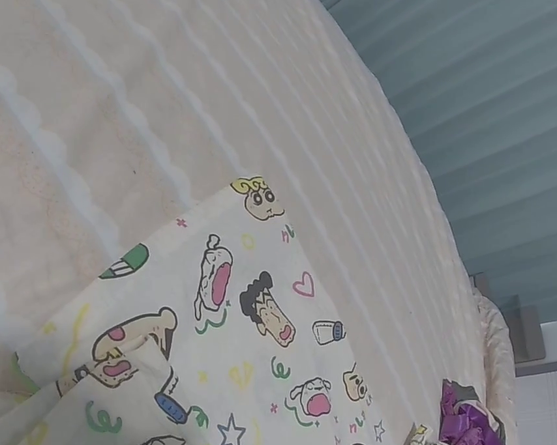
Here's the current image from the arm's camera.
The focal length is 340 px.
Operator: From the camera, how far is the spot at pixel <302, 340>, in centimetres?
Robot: 28.6 centimetres
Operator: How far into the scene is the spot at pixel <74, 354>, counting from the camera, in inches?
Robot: 5.1 inches
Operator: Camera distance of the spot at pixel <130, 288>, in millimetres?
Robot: 173 millimetres
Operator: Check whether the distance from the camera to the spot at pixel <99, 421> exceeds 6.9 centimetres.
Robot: yes
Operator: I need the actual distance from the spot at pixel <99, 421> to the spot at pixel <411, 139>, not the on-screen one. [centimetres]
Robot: 158.8 centimetres
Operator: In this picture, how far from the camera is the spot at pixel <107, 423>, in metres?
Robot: 0.128 metres
